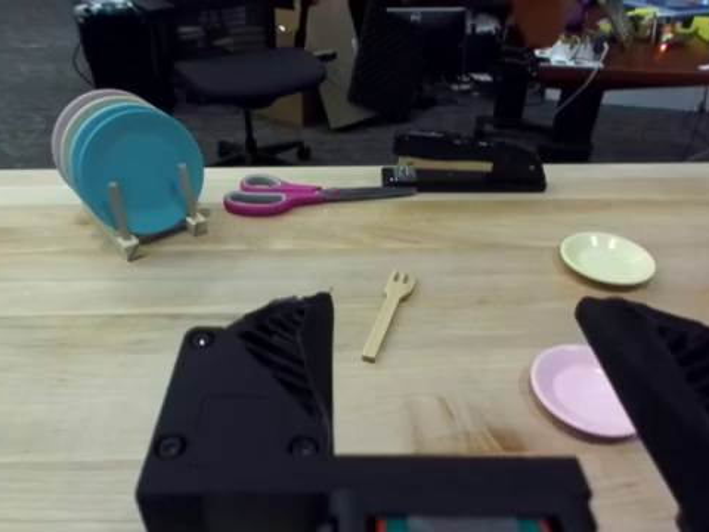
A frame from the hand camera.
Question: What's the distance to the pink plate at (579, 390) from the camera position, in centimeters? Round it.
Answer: 37 cm

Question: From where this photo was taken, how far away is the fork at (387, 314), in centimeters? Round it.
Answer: 44 cm

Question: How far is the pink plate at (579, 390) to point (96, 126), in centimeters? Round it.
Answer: 44 cm

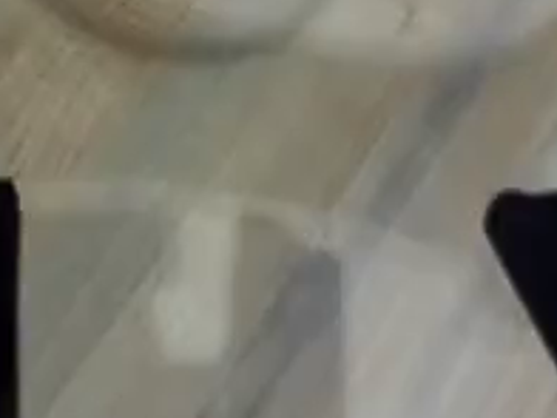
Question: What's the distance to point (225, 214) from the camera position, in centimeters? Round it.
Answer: 41 cm

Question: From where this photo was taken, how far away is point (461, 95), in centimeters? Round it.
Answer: 45 cm

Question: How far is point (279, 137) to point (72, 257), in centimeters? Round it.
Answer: 10 cm

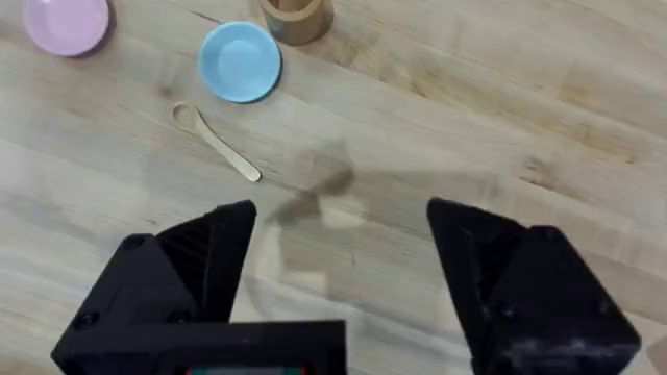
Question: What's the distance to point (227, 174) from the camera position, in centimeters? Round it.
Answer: 38 cm

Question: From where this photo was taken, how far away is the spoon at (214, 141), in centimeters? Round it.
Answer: 38 cm

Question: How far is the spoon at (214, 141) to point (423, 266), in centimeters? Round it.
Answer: 25 cm

